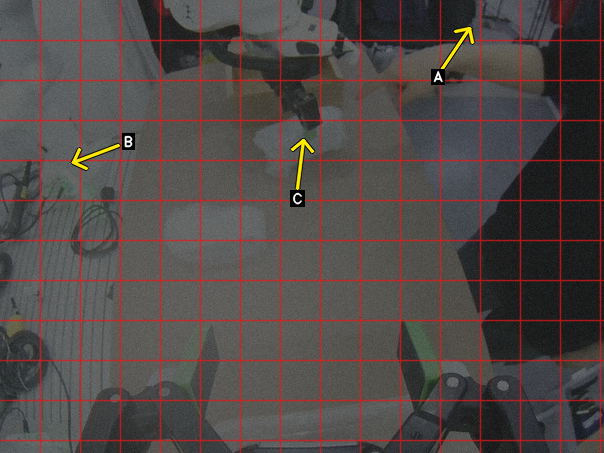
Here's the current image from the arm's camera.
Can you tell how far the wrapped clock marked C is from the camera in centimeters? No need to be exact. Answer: 60
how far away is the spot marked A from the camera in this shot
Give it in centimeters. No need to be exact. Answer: 272
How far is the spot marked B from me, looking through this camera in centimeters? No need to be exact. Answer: 77
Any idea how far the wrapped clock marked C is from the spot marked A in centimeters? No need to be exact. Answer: 329
